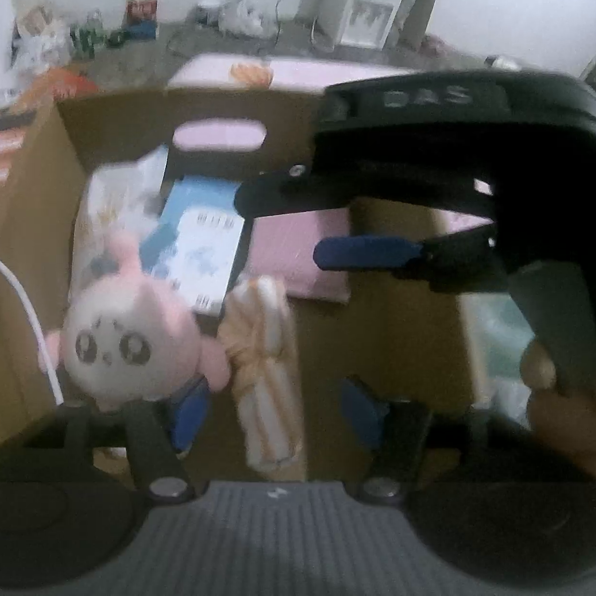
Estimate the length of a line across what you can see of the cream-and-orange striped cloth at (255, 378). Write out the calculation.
Real size ≈ 4.2 cm
Endpoints: (233, 381), (298, 375)
Size in pixels = √((298 - 233)² + (381 - 375)²) = 65 px
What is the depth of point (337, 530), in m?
0.050
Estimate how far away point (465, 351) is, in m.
0.182
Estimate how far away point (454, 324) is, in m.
0.193
